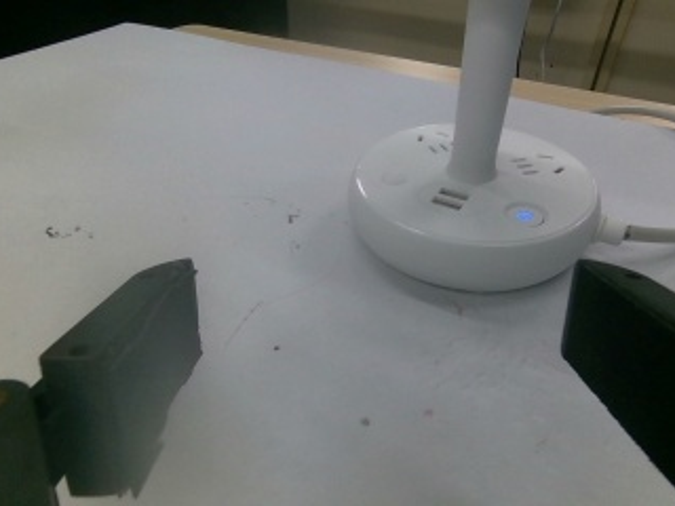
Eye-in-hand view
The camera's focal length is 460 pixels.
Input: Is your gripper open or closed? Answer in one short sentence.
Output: My gripper is open.
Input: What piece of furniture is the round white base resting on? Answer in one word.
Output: Table
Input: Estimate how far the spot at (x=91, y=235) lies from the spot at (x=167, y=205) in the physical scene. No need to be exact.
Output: 4 cm
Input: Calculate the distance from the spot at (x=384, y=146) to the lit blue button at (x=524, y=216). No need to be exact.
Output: 9 cm
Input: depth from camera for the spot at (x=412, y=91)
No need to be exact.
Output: 38 cm
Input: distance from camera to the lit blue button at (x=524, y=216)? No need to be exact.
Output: 19 cm
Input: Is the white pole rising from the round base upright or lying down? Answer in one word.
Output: Upright
